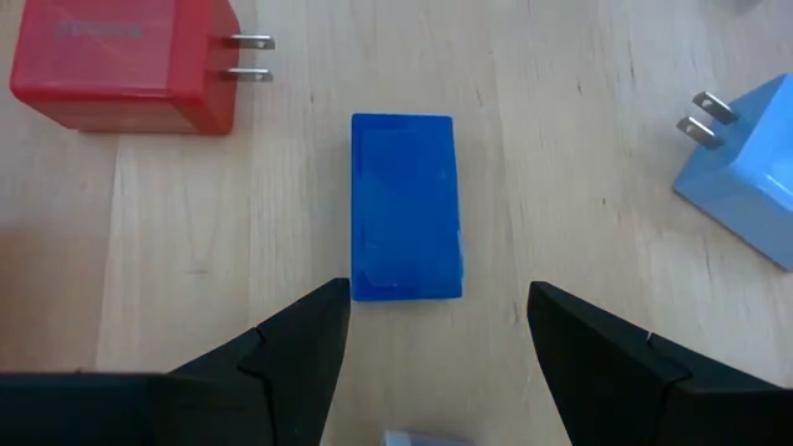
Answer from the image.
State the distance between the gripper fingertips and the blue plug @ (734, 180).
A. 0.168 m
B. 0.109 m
B
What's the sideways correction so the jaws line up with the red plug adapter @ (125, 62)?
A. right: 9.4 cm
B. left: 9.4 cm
B
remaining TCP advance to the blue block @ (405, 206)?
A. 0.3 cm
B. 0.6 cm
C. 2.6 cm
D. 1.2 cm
C
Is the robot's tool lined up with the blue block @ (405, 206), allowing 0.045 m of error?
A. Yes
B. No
A
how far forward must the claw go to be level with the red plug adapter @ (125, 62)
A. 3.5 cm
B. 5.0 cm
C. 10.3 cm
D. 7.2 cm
A
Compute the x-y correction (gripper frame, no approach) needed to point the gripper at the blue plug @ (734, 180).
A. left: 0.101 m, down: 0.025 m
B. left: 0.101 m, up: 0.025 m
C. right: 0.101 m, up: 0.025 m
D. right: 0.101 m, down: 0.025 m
C
